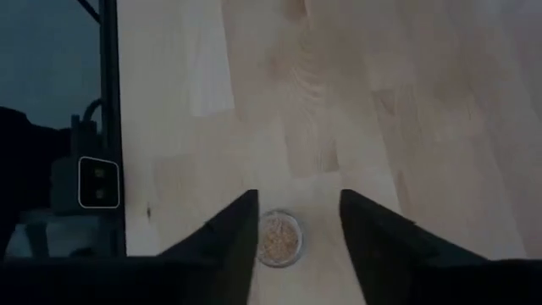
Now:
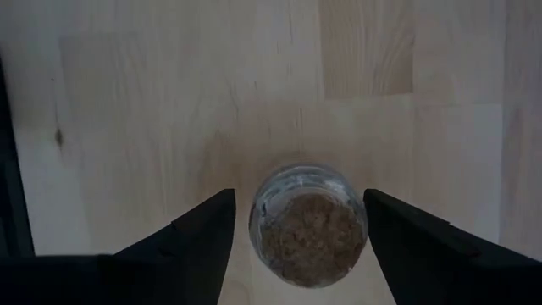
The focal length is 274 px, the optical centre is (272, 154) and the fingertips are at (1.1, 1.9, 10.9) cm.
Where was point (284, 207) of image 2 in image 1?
[268, 227]
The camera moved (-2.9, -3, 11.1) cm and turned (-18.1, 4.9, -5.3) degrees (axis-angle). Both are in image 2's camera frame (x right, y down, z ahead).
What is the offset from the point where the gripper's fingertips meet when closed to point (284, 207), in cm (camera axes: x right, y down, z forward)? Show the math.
Match in image 1: (268, 227)
Lens distortion: small
With the camera's turn undone = (268, 227) rotated by (18.1, -4.9, 5.3) degrees = (242, 137)
Disparity in y = 137 - 207 = -70 px
Pixels from centre = 137 - 154 = -17 px
Depth = (focal length * move down - pixels from centre * move ahead) / disparity = (274 * (-3) - (-17) * 11.1) / (-70) = (-822 - (-188.7)) / (-70) = -633.3 / (-70) = 9.0 cm
Right of the camera = (x - centre x) * depth / focal length = (284 - 272) * 9.0 / 274 = 0.4 cm
Down from the camera = (y - centre y) * depth / focal length = (207 - 154) * 9.0 / 274 = 1.7 cm
From the fingertips = (right, down, depth) - fingertips = (0.4, 1.7, 9.0) - (1.1, 1.9, 10.9) = (-0.7, -0.2, -1.9) cm
Between the fingers? yes
